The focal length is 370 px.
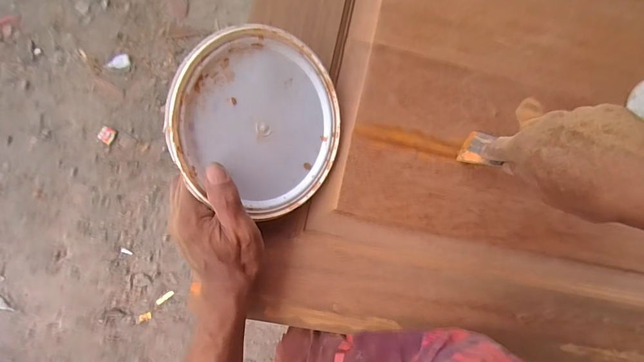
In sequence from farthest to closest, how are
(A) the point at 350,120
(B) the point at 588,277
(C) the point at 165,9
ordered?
(C) the point at 165,9 > (B) the point at 588,277 > (A) the point at 350,120

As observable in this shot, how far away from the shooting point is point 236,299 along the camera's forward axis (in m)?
0.34

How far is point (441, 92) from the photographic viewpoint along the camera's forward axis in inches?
16.65

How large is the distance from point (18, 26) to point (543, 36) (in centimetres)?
135.1

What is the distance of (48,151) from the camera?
1.11m

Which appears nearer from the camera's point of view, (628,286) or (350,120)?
(350,120)

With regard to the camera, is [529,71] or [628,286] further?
[628,286]

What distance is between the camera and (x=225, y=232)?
0.33 meters

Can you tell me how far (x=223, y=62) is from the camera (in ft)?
1.07

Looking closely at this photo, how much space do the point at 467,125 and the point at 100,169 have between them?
1.11 meters

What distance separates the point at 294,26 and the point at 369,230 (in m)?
0.24

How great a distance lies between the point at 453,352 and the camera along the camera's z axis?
0.35 metres

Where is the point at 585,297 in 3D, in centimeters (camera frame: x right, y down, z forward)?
(32.4, 14.4, 45.7)

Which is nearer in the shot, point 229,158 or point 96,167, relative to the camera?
point 229,158

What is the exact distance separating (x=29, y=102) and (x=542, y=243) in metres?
1.34

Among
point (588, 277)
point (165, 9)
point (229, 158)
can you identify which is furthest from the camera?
point (165, 9)

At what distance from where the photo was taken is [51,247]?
1124 mm

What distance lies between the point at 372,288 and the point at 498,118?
246mm

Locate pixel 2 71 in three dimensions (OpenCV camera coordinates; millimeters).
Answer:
(-935, -319, 1084)

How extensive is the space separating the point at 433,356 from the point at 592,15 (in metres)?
0.43

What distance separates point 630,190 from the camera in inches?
9.37

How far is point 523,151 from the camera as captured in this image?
0.29 m

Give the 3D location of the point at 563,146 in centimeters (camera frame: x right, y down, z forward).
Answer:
(17.8, -2.5, 27.3)
